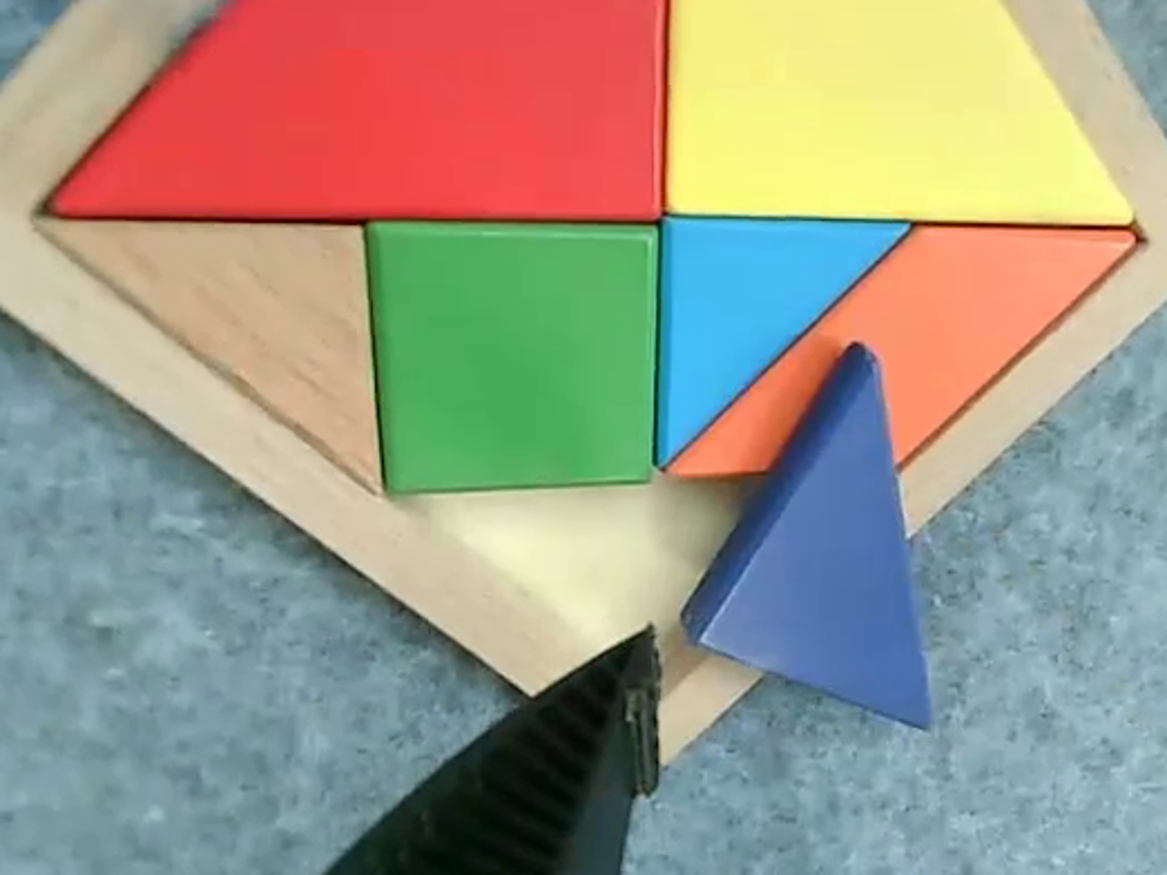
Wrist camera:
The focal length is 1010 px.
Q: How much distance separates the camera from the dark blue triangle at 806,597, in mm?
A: approx. 145 millimeters
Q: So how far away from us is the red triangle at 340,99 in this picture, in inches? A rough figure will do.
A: approx. 4 inches
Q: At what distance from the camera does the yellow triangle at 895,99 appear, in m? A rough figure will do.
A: approx. 0.13 meters
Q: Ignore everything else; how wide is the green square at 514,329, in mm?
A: approx. 35 millimeters
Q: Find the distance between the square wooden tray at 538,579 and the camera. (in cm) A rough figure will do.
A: approx. 15 centimeters
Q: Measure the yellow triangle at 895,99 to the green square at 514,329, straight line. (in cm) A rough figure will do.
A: approx. 6 centimeters
